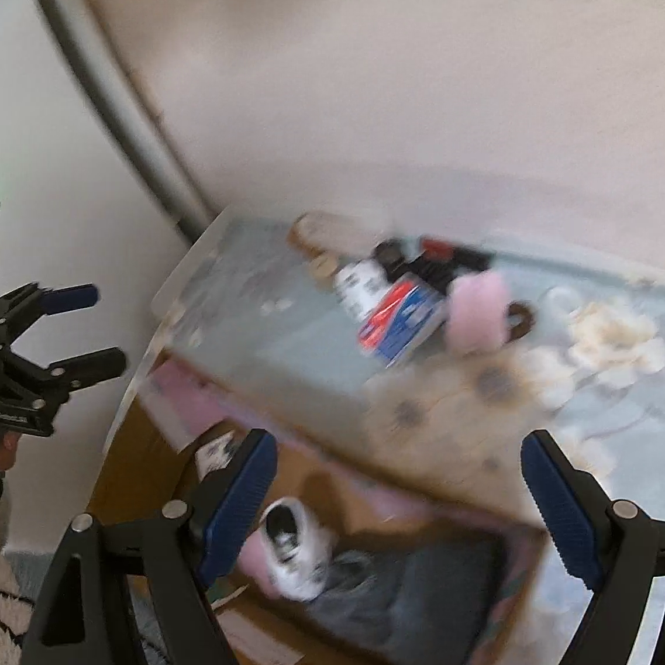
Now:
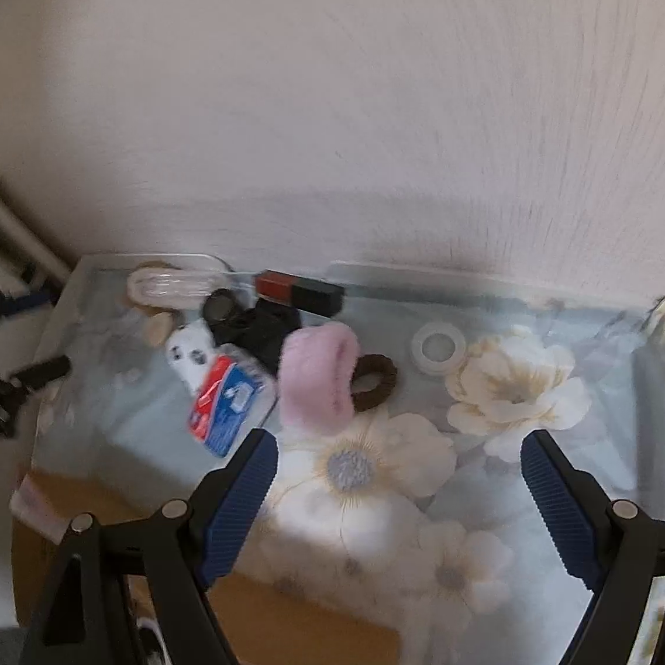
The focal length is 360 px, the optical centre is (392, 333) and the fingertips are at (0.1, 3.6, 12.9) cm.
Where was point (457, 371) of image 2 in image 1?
[578, 321]
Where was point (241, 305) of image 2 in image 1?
[404, 256]
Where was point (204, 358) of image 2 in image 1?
[377, 288]
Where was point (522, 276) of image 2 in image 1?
[625, 257]
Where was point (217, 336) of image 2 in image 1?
[389, 272]
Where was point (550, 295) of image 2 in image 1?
[642, 275]
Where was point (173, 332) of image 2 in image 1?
[344, 267]
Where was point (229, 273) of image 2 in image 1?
[393, 229]
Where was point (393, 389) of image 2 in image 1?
[531, 328]
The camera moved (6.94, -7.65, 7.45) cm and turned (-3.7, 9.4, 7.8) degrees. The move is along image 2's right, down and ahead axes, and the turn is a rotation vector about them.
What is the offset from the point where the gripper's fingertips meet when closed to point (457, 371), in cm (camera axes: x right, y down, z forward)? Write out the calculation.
In image 1: (578, 321)
Lens distortion: large, but it mostly cancels out here
Without the rotation = (578, 321) rotated by (3.7, -9.4, -7.8) degrees = (505, 279)
Shift in y = 279 - 371 = -92 px
Pixels from centre = 279 - 333 = -54 px
Depth = (focal length * move down - pixels from centre * move ahead) / shift = (360 * (-7.65) - (-54) * 7.45) / (-92) = (-2754 - (-402.3)) / (-92) = -2351.7 / (-92) = 25.6 cm
Right of the camera = (x - centre x) * depth / focal length = (457 - 392) * 25.6 / 360 = 4.6 cm
Down from the camera = (y - centre y) * depth / focal length = (371 - 333) * 25.6 / 360 = 2.7 cm
From the fingertips = (right, down, depth) - fingertips = (4.6, 2.7, 25.6) - (0.1, 3.6, 12.9) = (4.5, -0.9, 12.7) cm
Would closing now pinch that exact spot? no
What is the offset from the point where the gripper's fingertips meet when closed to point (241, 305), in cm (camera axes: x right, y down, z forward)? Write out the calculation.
In image 1: (404, 256)
Lens distortion: too large to triangulate
Depth by eye: about 27.9 cm
Right of the camera: about -12.5 cm
Down from the camera: about -2.3 cm
From the fingertips = (right, down, depth) - fingertips = (-12.5, -2.3, 27.9) - (0.1, 3.6, 12.9) = (-12.6, -5.9, 15.0) cm
Would closing now pinch that exact spot? no
